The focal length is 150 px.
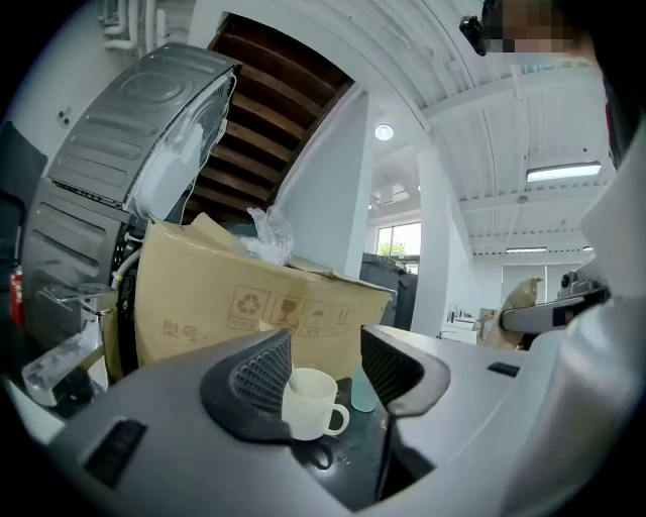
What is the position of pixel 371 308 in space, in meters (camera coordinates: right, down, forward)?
(0.115, 0.128, 0.352)

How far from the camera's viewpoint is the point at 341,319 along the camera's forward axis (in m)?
0.301

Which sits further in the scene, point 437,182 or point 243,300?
point 437,182

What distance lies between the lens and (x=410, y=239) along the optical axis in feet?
10.647

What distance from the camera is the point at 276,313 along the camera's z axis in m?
0.228

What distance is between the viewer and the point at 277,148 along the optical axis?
1319mm

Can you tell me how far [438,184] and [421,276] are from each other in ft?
2.895

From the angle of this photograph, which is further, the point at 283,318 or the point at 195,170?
the point at 195,170

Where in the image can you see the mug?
(310, 402)

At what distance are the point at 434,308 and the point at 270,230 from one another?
124.0 centimetres

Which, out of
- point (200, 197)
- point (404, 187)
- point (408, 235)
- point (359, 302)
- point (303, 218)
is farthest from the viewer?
point (408, 235)

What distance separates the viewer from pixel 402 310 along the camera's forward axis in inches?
48.02

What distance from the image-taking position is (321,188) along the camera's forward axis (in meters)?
1.035

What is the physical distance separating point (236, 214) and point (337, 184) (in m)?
1.523

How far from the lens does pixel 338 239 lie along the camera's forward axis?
726mm

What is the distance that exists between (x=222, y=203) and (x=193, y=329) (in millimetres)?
1851

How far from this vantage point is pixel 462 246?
340.8 centimetres

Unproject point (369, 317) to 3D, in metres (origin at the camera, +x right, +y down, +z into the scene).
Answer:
(0.112, 0.153, 0.355)
